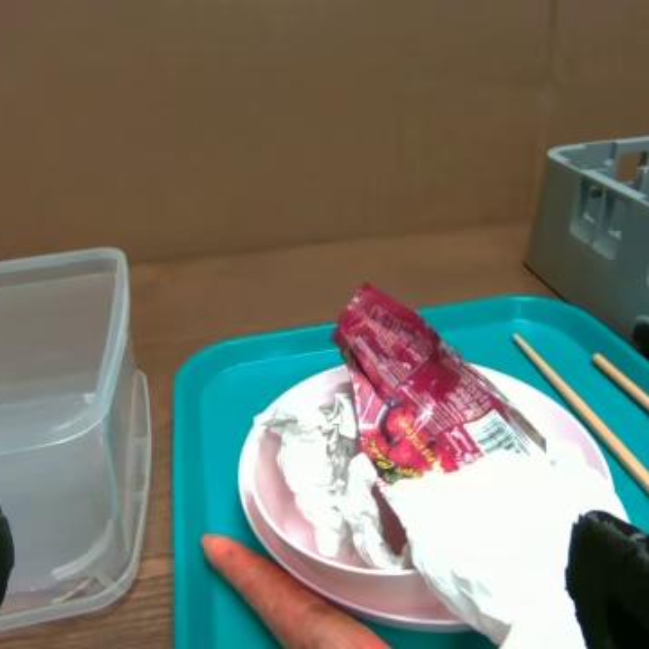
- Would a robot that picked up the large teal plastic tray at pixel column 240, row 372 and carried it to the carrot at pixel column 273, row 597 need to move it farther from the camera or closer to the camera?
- Closer.
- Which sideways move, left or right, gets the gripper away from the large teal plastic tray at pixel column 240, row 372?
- Right.
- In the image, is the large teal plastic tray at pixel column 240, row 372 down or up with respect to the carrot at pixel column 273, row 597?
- Up.
